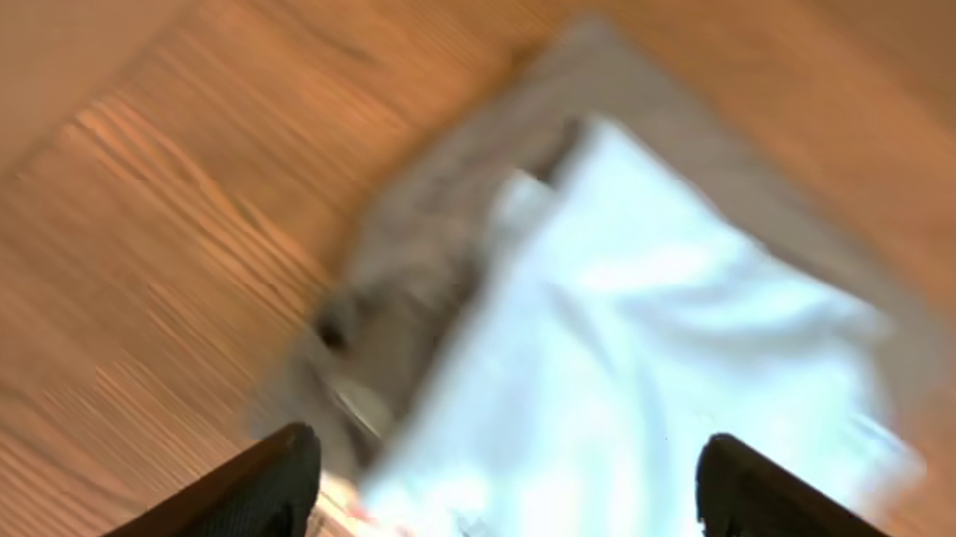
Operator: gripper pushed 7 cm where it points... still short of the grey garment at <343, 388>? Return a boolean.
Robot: true
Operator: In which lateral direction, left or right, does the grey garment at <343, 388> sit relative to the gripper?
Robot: left
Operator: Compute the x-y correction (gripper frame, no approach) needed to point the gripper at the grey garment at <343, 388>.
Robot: 7.9 cm left, 8.8 cm down
